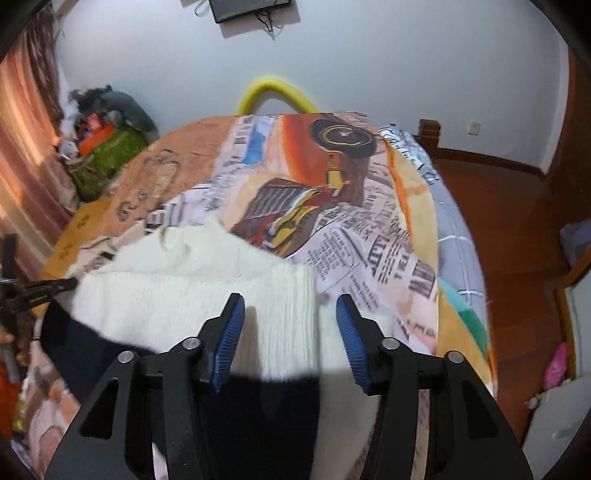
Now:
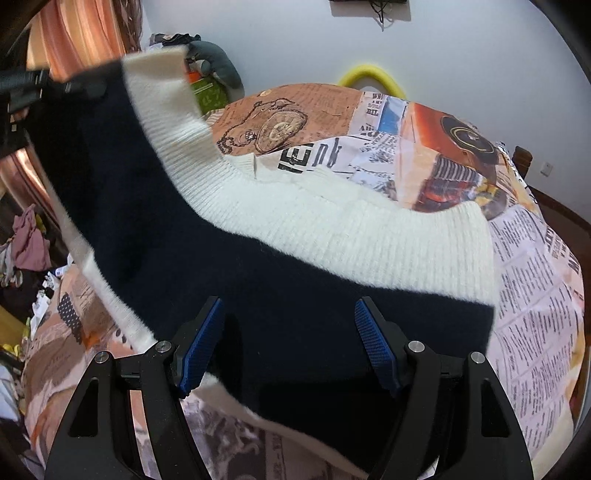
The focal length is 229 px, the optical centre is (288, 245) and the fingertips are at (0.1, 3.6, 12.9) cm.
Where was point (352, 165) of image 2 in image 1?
[191, 220]
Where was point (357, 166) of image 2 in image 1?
[194, 220]
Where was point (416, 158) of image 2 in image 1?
[238, 198]
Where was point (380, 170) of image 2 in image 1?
[210, 221]
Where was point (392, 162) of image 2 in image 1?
[221, 208]
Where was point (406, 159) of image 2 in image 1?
[232, 201]
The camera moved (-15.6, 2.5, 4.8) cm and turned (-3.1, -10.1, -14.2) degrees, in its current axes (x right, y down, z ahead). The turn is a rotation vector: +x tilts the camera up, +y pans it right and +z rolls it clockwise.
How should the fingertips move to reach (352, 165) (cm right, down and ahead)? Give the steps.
In image 1: (191, 220)
Lens distortion: too large to triangulate
Depth by eye ~ 28.5 cm
Right of the camera ~ 8.6 cm
Down from the camera ~ -10.8 cm
Offset = (right, down, depth) - fingertips = (8.6, -10.8, 28.5) - (0.1, 3.6, 12.9) = (8.5, -14.4, 15.6) cm
If I closed now, would that point be between the fingertips? no
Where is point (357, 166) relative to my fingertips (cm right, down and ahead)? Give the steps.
In image 1: (194, 220)
Lens distortion: too large to triangulate
Depth by eye ~ 28.0 cm
Right of the camera ~ 9.1 cm
Down from the camera ~ -10.4 cm
Offset = (right, down, depth) - fingertips = (9.1, -10.4, 28.0) - (0.1, 3.6, 12.9) = (9.0, -14.0, 15.1) cm
If I closed now, would that point be between the fingertips? no
